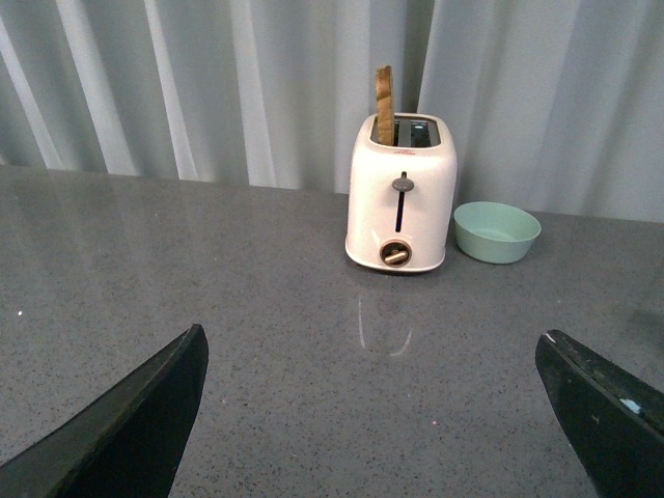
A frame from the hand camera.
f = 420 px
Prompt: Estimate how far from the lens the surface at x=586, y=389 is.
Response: 82 millimetres

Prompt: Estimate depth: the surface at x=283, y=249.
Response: 607 millimetres

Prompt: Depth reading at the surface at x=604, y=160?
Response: 666 millimetres

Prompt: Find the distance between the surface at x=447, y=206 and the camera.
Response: 499 millimetres

